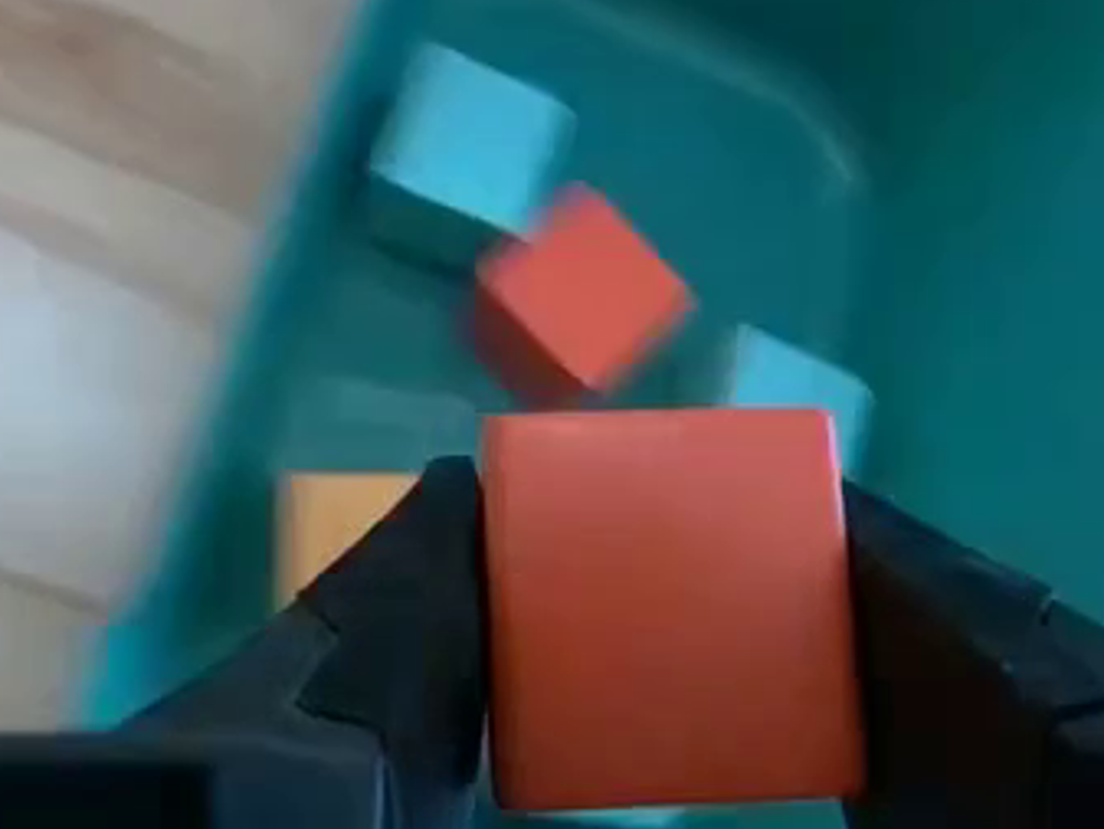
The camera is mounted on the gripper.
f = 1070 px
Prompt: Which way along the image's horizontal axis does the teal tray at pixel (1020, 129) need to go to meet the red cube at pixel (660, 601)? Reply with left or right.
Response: Left

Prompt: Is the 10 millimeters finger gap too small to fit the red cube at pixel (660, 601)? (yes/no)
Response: Yes

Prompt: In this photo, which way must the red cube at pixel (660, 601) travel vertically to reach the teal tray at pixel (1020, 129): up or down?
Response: Up

